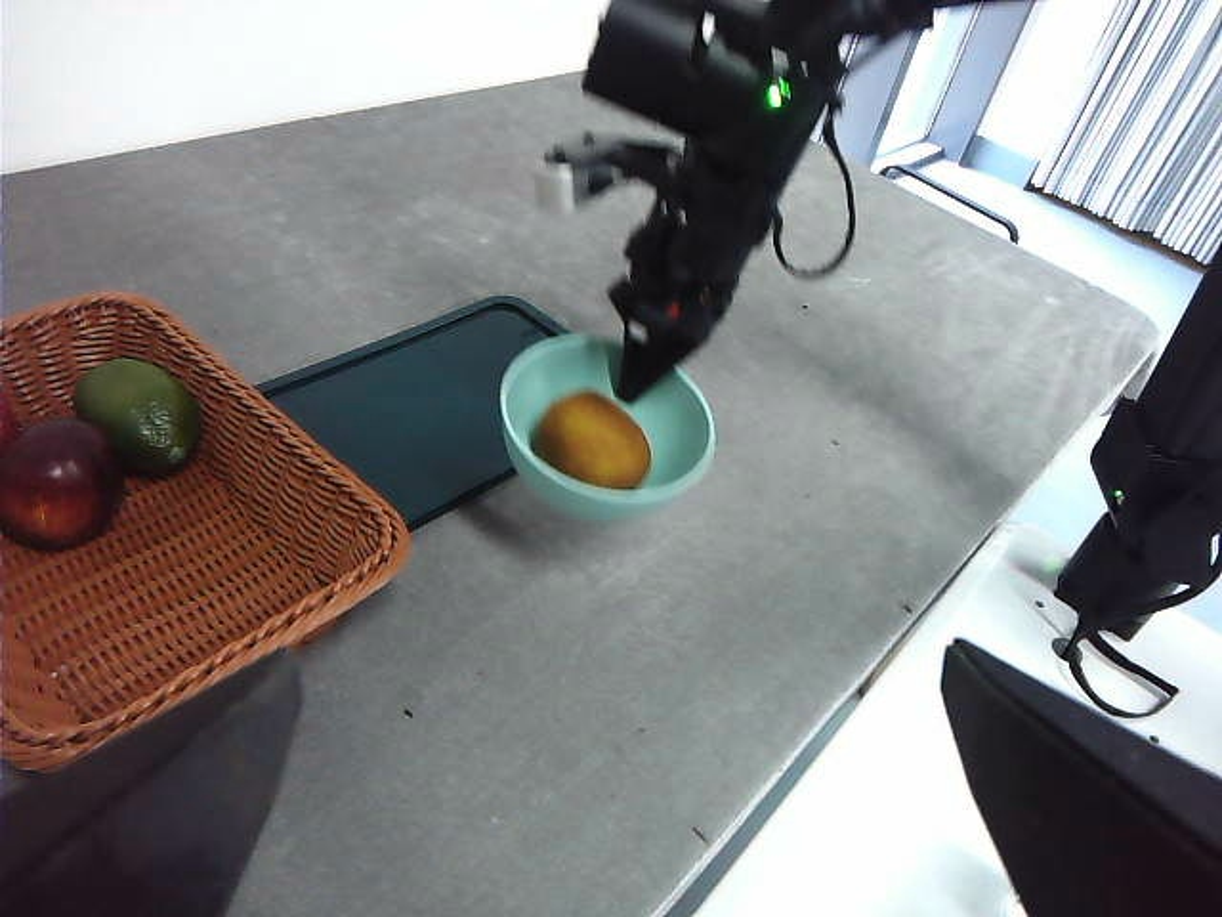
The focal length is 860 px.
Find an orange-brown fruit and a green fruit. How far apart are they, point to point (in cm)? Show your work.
Orange-brown fruit: at (592, 442), depth: about 51.6 cm
Green fruit: at (136, 413), depth: about 48.0 cm
Gap in the image plane: about 25.0 cm
Depth gap = 51.6 - 48.0 = 3.6 cm
Total distance = sqrt(gap in the image plane^2 + depth gap^2) = sqrt(25.0^2 + 3.6^2) = 25.3 cm
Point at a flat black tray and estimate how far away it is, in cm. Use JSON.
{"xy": [413, 402], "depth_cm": 61.6}
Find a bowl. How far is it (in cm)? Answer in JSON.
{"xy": [657, 486], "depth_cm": 51.7}
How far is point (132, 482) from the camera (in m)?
0.505
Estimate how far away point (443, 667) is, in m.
0.467
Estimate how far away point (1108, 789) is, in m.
0.085
